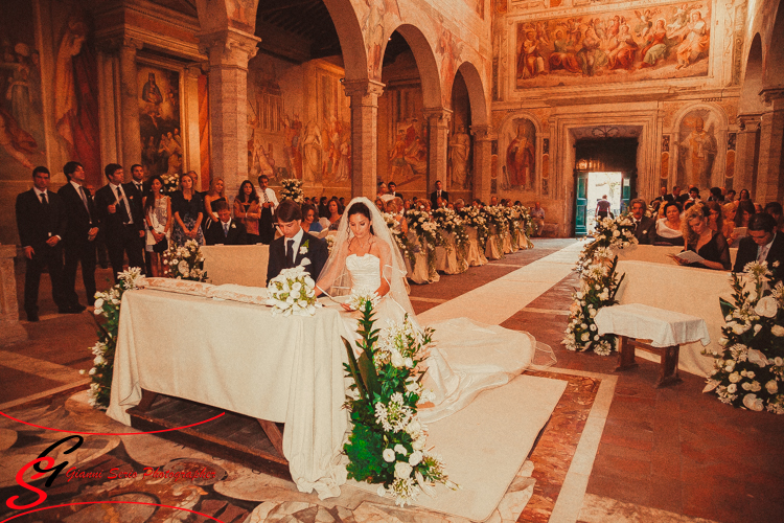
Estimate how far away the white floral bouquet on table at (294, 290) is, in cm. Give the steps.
Edges: (266, 300), (316, 300)
Physical size ≈ 28.6 cm
Size in pixels = 316 - 266 = 50 px
Focal length ≈ 520 px
Distance = focal length · physical size / size in pixels = 520 · 28.6 / 50 = 297.4 cm
